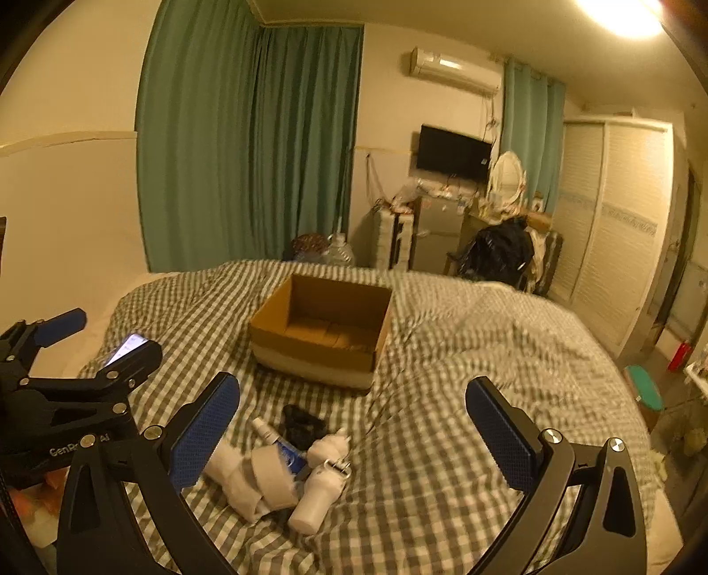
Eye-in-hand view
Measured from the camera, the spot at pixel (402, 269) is 2.2 m away.
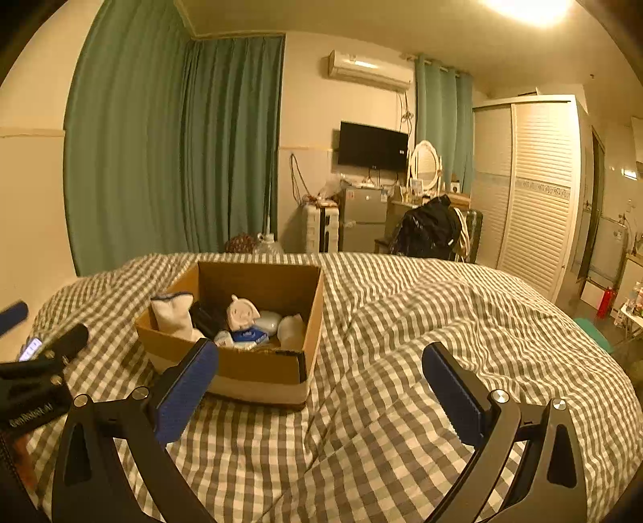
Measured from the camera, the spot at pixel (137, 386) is 0.2 m away.
